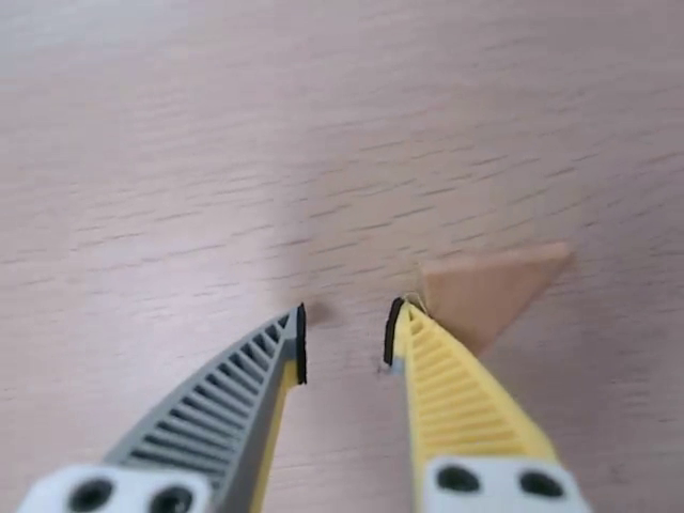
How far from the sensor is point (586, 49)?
95 mm

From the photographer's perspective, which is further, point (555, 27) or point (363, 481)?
point (363, 481)

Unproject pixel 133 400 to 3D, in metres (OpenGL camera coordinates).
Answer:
(-0.051, -0.039, -0.127)

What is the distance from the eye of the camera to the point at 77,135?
105mm

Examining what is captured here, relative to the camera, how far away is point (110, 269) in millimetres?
115

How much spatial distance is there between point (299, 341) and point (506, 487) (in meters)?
0.053

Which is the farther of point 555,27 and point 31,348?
point 31,348

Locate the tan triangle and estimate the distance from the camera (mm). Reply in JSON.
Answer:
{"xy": [486, 291], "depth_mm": 112}

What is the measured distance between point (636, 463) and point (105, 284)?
14.2cm

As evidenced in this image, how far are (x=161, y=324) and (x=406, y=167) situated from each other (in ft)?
0.228

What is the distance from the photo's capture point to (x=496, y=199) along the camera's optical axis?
10.5cm

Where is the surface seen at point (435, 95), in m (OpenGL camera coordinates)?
(0.021, 0.031, -0.099)

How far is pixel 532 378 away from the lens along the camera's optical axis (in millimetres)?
120

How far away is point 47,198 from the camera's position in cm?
11.0

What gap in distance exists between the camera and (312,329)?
0.387 ft

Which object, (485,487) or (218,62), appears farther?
(218,62)

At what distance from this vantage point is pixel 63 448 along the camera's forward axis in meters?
0.133

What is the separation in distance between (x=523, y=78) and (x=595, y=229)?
3.6cm
